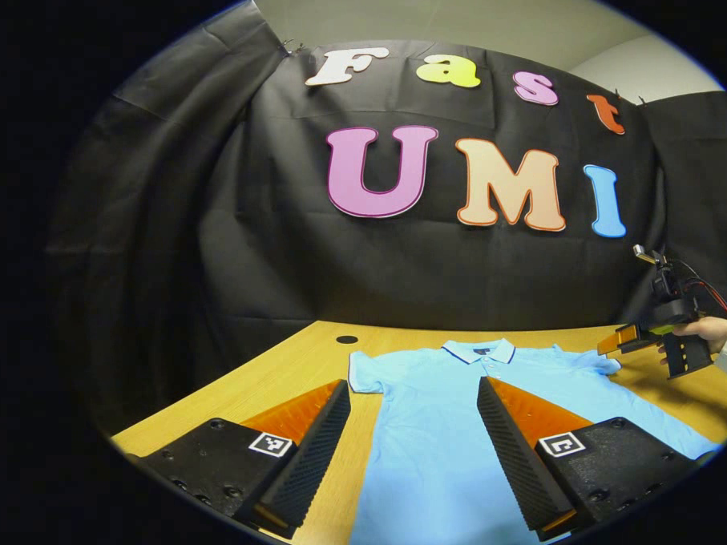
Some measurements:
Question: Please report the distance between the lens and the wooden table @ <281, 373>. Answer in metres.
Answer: Around 0.406 metres.

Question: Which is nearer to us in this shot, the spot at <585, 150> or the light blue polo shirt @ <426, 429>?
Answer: the light blue polo shirt @ <426, 429>

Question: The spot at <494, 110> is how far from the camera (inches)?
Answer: Close to 23.0 inches.

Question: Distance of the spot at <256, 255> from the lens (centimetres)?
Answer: The spot at <256, 255> sits about 70.8 centimetres away.

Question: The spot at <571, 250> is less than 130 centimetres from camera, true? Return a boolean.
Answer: true

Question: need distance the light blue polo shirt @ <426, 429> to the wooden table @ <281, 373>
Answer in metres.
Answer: I get 0.268 metres.

